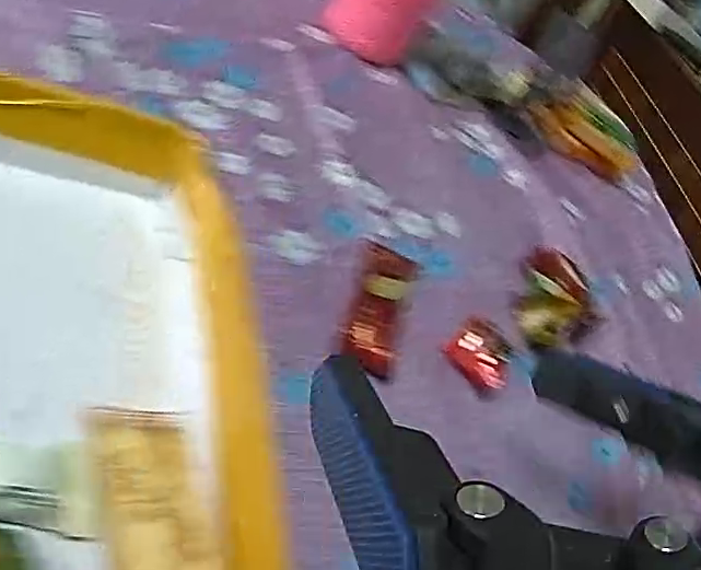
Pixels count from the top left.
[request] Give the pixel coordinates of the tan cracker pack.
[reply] <155, 505>
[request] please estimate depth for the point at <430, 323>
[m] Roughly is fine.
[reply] 0.38
